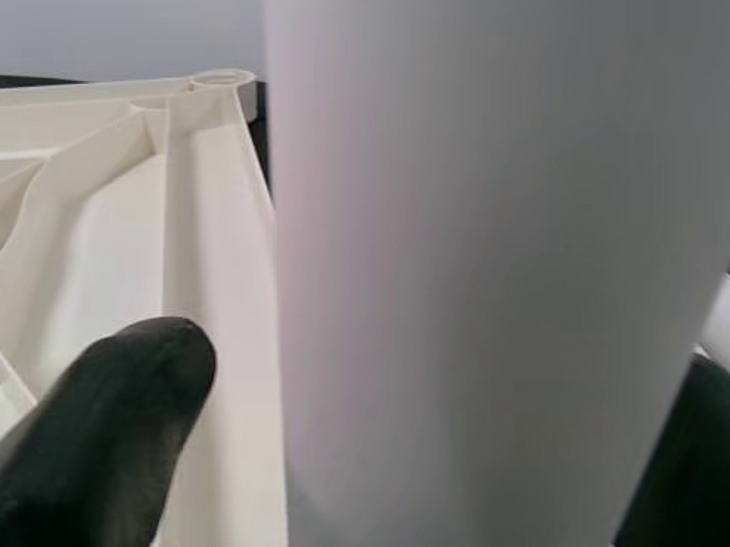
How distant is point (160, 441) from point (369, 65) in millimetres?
49

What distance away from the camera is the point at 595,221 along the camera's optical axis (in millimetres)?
49

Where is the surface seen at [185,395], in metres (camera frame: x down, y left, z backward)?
(0.016, 0.023, -0.076)

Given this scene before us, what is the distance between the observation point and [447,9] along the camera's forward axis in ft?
0.140

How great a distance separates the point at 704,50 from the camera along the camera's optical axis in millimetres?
44

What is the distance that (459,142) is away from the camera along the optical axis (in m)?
0.047

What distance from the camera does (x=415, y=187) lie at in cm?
4.8

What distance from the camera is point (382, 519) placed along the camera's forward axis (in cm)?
6.2

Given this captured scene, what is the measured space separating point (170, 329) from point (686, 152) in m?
0.064

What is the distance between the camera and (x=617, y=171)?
0.156 feet

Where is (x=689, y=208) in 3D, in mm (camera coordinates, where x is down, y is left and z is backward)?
(-5, -26, -51)

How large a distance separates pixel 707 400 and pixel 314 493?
1.81 inches

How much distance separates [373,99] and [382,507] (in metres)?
0.040

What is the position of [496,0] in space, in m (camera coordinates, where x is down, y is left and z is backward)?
(-0.019, -0.009, -0.042)

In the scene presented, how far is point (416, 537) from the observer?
0.062 metres

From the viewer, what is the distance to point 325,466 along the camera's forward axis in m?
0.062
